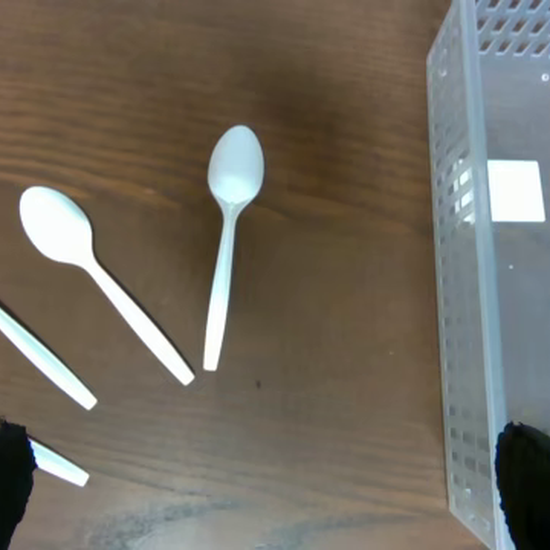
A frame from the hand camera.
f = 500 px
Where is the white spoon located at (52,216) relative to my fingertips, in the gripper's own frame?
Left: 135 mm / down: 36 mm / forward: 239 mm
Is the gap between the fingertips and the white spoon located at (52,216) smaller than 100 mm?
No
